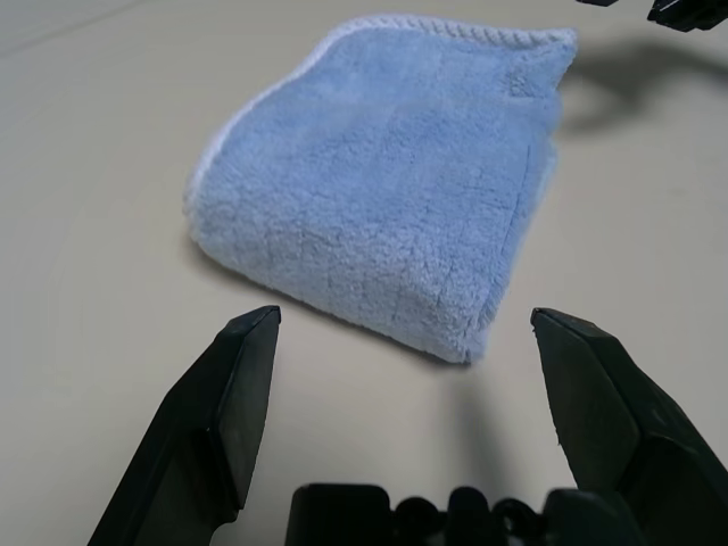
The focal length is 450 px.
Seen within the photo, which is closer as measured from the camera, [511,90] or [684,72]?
[511,90]

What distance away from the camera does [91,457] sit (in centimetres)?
14.8

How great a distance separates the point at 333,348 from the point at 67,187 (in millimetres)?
165

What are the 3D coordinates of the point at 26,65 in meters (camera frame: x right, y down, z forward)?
(-0.227, -0.143, 0.303)

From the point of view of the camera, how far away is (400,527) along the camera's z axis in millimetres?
62

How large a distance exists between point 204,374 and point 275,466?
0.260ft

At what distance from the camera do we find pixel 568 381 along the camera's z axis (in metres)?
0.102

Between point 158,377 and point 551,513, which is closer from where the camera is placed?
point 551,513

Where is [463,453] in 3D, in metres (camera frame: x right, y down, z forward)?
(0.035, 0.061, 0.157)

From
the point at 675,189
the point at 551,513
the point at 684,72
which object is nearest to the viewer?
the point at 551,513

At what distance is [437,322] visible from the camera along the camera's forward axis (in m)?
0.164

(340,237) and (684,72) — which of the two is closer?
(340,237)

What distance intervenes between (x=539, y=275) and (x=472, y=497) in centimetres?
16.4

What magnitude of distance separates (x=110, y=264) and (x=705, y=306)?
0.268m

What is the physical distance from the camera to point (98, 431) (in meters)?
0.153

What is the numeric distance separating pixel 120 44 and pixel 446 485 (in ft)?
1.191

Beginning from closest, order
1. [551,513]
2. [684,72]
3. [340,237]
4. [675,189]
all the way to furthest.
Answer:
[551,513] < [340,237] < [675,189] < [684,72]

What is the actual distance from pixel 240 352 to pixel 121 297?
123 mm

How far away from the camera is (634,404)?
80 millimetres

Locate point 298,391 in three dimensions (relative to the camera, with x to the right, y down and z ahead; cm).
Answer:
(-2.4, 4.2, 16.7)

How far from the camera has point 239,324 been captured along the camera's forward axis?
0.102 m

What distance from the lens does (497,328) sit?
0.191 meters

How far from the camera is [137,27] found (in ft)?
1.136
